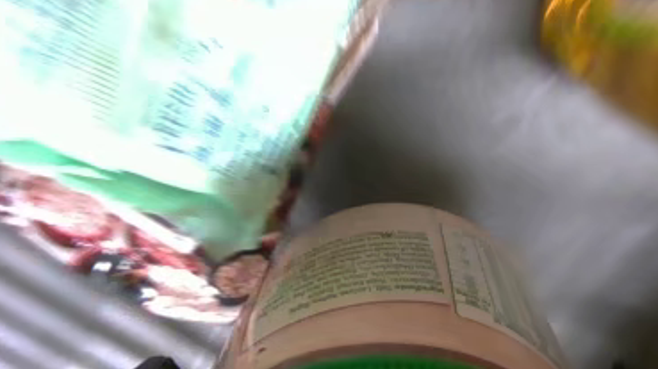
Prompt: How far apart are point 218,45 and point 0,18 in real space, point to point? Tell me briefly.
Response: Straight-line distance, point 218,45 to point 0,18: 1.2 inches.

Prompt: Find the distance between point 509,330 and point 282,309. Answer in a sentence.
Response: The distance from point 509,330 to point 282,309 is 1.4 inches.

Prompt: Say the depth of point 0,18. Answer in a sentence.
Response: The estimated depth of point 0,18 from the camera is 3.5 inches.

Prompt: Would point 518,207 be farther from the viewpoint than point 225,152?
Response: Yes.

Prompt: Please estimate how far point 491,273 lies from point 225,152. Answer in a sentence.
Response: As the crow flies, point 491,273 to point 225,152 is 2.0 inches.

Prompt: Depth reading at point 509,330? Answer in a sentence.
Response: As far as I can tell, point 509,330 is 3.4 inches from the camera.

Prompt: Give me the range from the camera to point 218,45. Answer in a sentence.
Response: Point 218,45 lies at roughly 3.8 inches from the camera.

